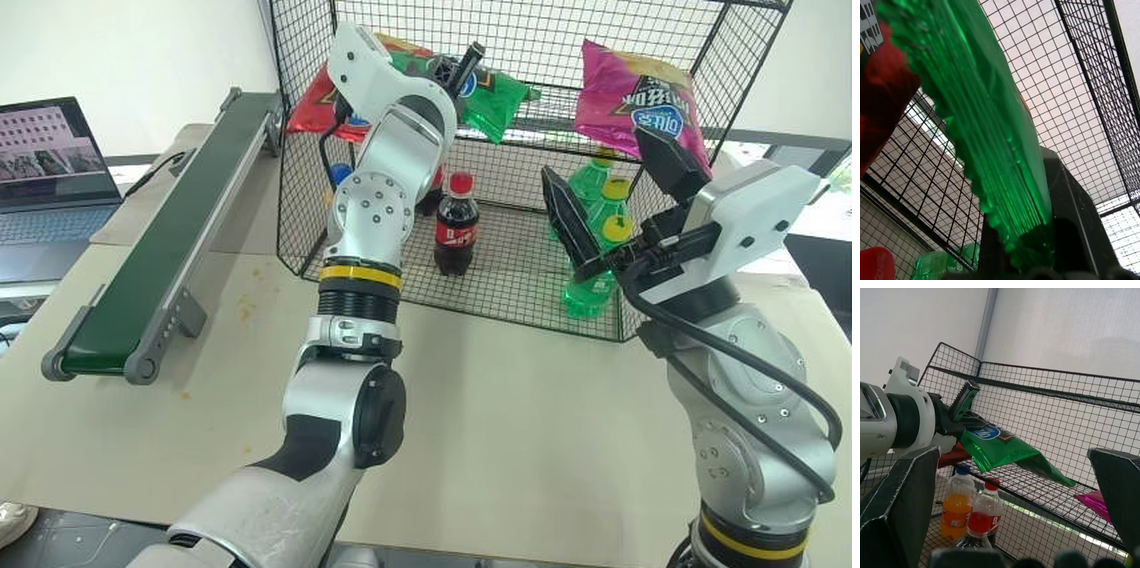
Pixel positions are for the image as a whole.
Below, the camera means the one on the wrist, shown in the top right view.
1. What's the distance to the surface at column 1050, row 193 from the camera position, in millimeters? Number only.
66
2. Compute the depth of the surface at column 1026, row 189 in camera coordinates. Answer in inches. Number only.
2.3
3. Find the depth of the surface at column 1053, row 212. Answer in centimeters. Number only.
6.3
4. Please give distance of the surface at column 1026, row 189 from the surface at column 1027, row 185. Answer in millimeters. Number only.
1
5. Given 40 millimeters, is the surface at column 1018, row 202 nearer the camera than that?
no
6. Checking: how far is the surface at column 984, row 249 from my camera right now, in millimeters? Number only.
66
